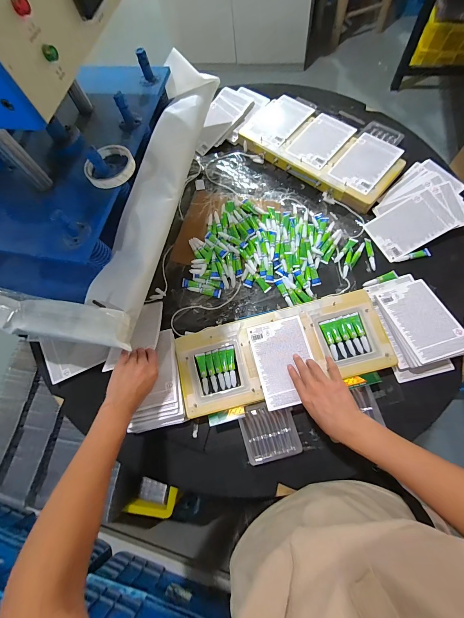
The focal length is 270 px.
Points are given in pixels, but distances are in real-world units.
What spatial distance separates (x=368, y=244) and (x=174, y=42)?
7.686ft

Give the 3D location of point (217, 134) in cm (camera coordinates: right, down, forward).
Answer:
(-4.2, -51.6, 78.9)

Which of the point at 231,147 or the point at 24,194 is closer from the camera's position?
the point at 24,194

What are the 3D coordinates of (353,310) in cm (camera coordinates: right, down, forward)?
(25.6, 0.4, 56.1)

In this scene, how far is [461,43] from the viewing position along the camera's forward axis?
167.0 cm

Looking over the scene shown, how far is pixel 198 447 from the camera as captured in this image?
0.543 metres

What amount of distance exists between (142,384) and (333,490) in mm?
355

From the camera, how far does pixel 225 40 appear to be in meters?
1.964

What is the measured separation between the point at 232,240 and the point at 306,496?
0.538 meters

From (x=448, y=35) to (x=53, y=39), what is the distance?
8.387 feet

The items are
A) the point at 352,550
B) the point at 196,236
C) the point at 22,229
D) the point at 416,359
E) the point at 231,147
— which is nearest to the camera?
the point at 352,550

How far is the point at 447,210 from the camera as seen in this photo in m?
0.613

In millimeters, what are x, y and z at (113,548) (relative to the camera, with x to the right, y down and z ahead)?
(-289, 584, 647)

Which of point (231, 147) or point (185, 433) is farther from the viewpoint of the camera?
point (231, 147)

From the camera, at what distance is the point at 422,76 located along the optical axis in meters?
1.963

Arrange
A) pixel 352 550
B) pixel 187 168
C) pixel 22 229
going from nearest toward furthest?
1. pixel 352 550
2. pixel 22 229
3. pixel 187 168

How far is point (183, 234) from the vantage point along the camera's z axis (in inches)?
27.33

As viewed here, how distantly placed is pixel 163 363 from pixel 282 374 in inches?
9.83

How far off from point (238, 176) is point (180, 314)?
0.430 metres

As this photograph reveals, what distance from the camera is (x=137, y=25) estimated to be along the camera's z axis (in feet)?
5.966

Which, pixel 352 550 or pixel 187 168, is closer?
pixel 352 550

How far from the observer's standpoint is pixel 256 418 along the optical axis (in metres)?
0.535

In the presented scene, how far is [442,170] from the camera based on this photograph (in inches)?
25.78
